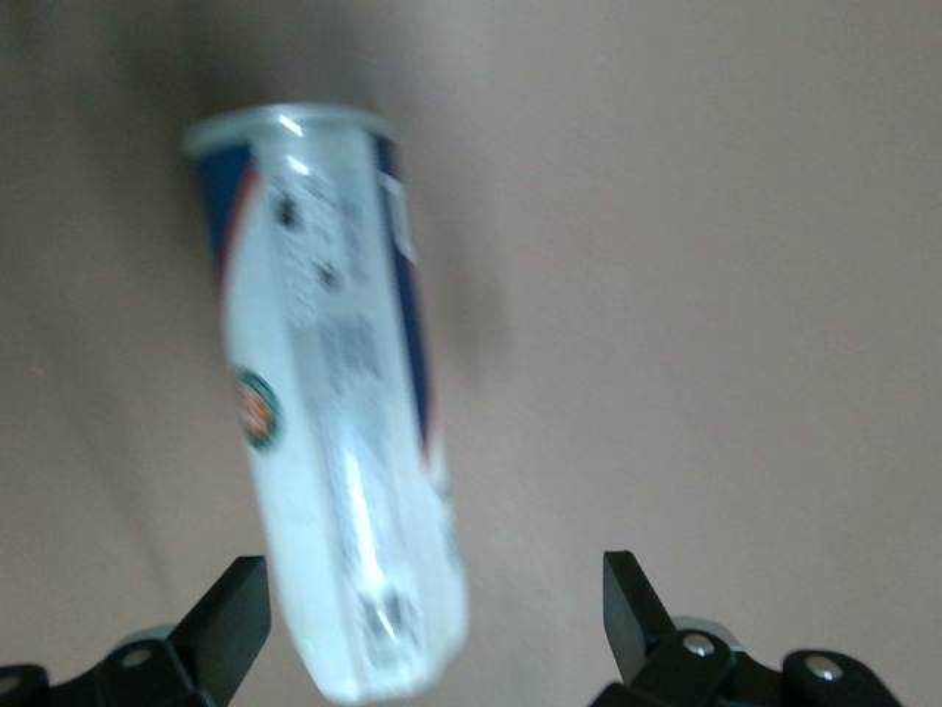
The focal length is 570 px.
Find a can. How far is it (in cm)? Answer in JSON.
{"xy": [299, 177], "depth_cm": 17.0}
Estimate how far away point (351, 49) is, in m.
0.240
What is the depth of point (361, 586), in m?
0.189
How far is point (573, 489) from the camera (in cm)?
27.8
